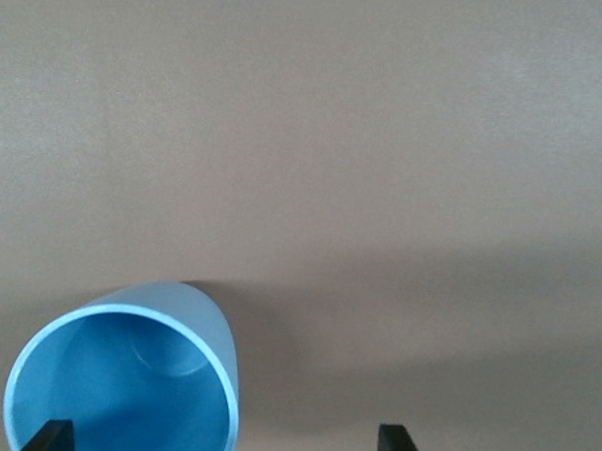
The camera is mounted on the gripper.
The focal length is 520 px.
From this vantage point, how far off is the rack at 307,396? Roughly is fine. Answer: rack not visible
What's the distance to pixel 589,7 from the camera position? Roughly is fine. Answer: 11 inches
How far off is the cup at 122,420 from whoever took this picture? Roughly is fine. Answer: 9 inches
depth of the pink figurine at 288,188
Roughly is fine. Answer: not in view
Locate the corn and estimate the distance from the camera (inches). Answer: corn not found
